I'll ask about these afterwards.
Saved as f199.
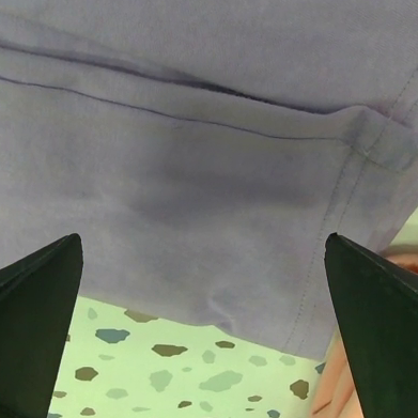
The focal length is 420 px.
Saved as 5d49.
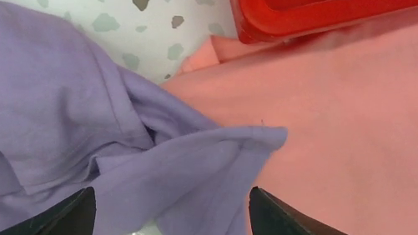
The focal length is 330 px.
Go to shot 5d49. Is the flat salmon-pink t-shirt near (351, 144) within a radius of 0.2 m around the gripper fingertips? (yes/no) yes
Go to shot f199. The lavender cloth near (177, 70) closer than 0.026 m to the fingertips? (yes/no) no
